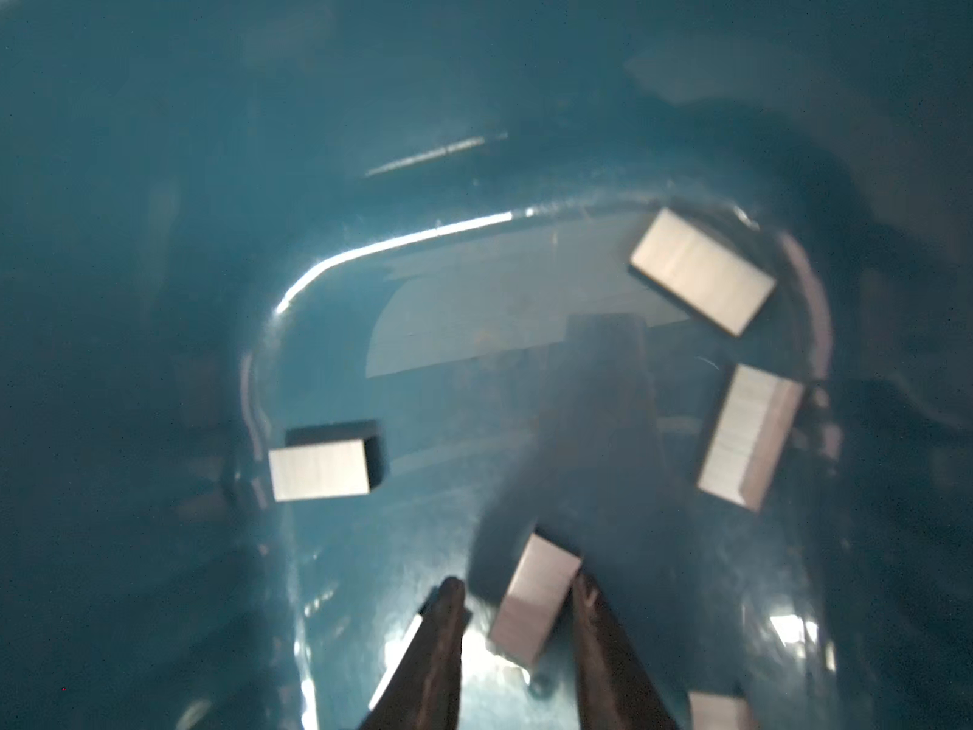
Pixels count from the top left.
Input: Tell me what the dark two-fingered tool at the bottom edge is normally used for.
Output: gripping and picking up objects
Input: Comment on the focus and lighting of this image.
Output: The image is somewhat soft and blurry, with bright glare reflecting off the shiny surface.
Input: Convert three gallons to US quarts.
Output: 12 quarts
Input: Planning a pinch grasp: is the object at (536, 600) narrower than the 3 centimetres finger gap?
Output: yes
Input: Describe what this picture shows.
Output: Several small silvery rectangular blocks lie scattered in a shiny blue-teal container, with two dark gripper fingers reaching in around one of them.
Input: Quick question, how long is the object at (536, 600)? In centimetres, please. Roughly is fine. Don't use digits.
Output: three centimetres
